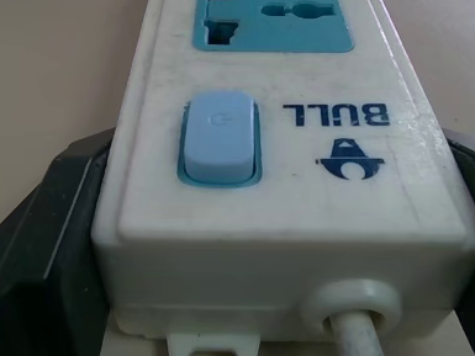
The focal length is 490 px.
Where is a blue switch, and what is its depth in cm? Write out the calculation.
Position in the image: (218, 138)
Endpoints: (183, 138), (256, 138)
Size in pixels = 256 − 183 = 73 px
Actual size ≈ 1.1 cm
Depth = focal length × actual size ÷ size in pixels = 490 × 1.1 ÷ 73 = 7.4 cm
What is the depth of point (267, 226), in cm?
6.8
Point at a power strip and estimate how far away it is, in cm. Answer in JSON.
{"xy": [285, 194], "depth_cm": 7.2}
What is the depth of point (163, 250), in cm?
6.9
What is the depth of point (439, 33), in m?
0.184
